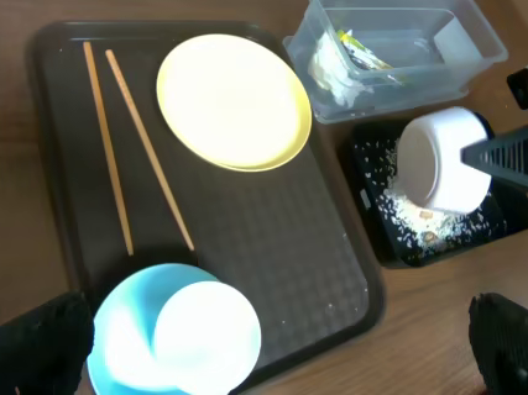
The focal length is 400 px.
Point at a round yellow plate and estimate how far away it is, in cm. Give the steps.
Location: (233, 99)
Opposite edges: (177, 45), (290, 158)
Size in the image = sqrt((290 - 177)^2 + (158 - 45)^2) = 160 px
True size ≈ 18.4 cm
Distance = focal length * true size / size in the image = 400 * 18.4 / 160 = 46.0 cm
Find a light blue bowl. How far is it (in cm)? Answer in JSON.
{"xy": [125, 374], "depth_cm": 32.5}
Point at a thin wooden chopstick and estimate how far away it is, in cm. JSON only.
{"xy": [109, 53], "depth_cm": 44.1}
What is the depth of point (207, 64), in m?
0.48
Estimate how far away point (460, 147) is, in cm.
38.0
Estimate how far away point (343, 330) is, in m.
0.42
